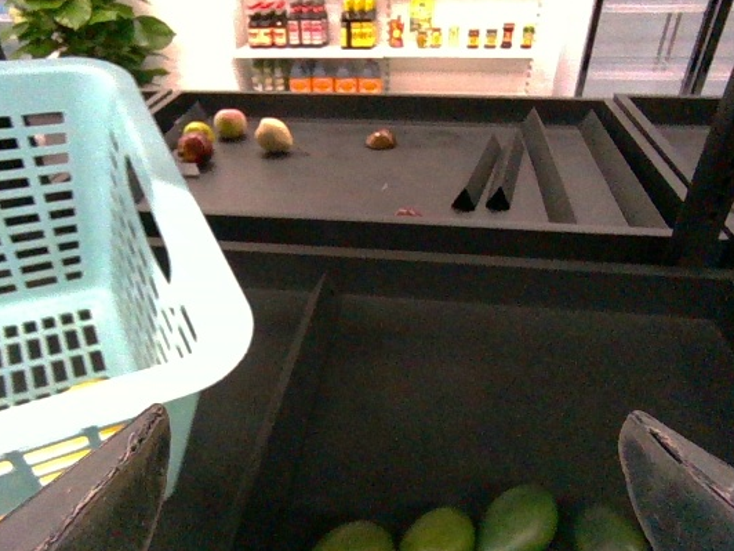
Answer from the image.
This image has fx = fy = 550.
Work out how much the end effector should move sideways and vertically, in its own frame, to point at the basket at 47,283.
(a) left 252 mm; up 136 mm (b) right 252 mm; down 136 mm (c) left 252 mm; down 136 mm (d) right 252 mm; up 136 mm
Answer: c
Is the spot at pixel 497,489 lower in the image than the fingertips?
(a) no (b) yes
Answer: b
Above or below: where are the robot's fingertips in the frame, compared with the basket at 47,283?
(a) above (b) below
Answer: b
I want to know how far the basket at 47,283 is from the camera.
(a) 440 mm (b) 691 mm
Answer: a
